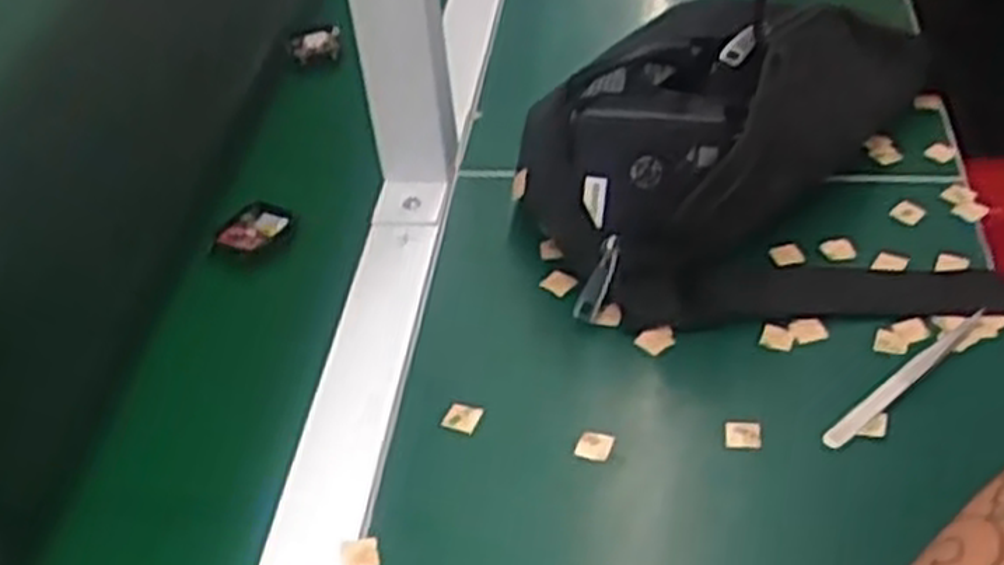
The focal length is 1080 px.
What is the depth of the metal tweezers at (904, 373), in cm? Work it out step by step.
Edge pixels: (826, 446), (982, 311)
True size parallel to the image plane ~ 9.8 cm
Size in the image = sqrt((982 - 826)**2 + (446 - 311)**2) = 206 px
Depth = focal length * true size / size in the image = 1080 * 9.8 / 206 = 51.4 cm
